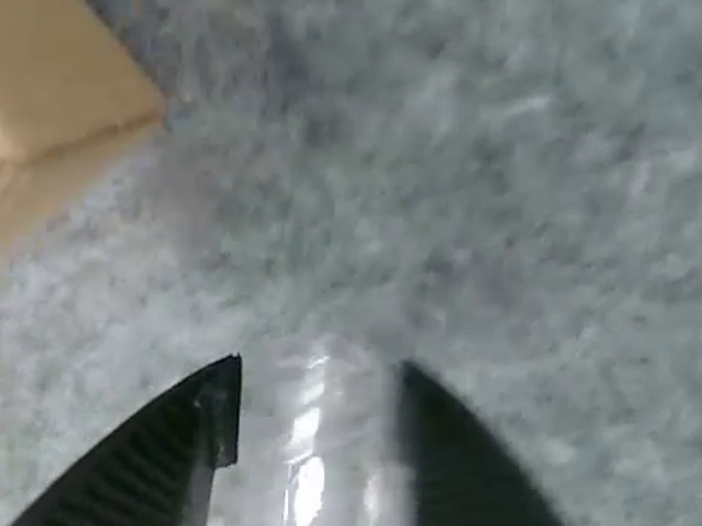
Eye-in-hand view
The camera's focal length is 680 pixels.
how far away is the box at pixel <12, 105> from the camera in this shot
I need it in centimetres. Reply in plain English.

It's 7.9cm away.

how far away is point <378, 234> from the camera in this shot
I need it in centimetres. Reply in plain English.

It's 12.8cm away.

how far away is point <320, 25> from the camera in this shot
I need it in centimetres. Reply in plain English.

It's 11.7cm away.

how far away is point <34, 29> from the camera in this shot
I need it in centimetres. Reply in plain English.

It's 9.4cm away.

